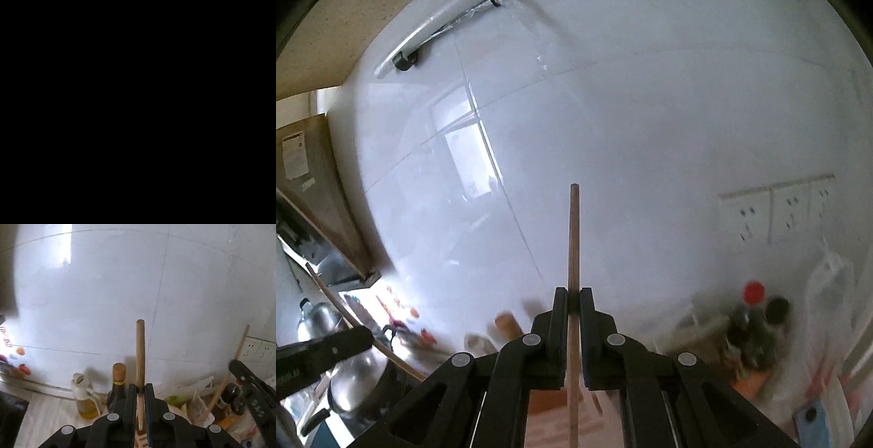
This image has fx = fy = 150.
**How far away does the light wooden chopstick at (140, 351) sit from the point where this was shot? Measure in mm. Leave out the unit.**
130

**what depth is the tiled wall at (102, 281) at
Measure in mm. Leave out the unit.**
278

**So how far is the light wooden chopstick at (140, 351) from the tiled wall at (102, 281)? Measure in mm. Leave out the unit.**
206

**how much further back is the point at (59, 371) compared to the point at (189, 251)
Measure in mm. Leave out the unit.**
184

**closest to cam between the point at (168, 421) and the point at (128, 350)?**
point at (168, 421)

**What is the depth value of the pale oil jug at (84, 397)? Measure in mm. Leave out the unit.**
364

